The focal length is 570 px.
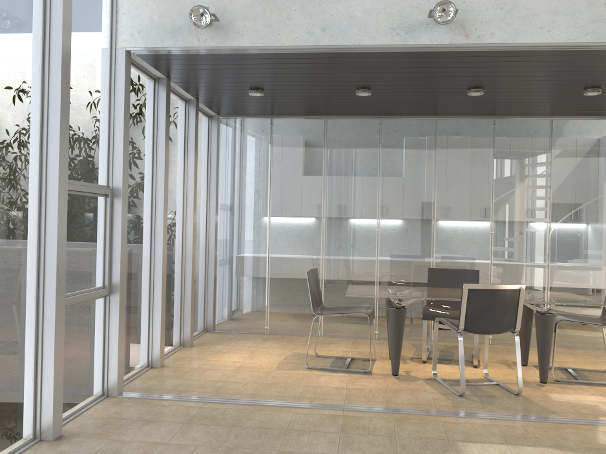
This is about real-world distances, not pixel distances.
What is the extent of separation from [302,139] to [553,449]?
4539mm

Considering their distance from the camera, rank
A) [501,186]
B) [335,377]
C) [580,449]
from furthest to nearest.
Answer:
[501,186], [335,377], [580,449]

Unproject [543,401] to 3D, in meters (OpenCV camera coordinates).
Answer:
(1.92, 1.39, 4.58)

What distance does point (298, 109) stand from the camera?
6604 mm

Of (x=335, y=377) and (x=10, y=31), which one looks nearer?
(x=10, y=31)

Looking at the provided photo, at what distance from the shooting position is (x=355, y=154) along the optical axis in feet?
22.9

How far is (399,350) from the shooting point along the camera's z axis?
524 centimetres

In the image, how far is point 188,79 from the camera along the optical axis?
5325 millimetres

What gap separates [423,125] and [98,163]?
403 cm

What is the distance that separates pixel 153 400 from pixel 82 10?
114 inches

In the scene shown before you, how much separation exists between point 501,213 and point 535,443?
11.7ft

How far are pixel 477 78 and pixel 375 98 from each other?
1194mm

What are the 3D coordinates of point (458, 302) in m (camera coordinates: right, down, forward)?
(1.68, 0.82, 6.20)

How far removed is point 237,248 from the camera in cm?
714

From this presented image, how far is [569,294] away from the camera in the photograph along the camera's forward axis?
5.61 meters

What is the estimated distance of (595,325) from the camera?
5.12 m

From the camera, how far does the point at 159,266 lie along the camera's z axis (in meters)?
5.34

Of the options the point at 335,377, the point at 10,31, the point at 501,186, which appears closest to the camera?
the point at 10,31

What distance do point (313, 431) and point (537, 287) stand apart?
406 cm

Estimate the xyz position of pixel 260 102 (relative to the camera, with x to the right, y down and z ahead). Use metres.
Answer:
(-0.46, -1.37, 6.27)

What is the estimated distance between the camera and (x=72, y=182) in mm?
3888

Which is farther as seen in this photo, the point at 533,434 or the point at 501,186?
the point at 501,186

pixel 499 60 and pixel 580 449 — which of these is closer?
pixel 580 449
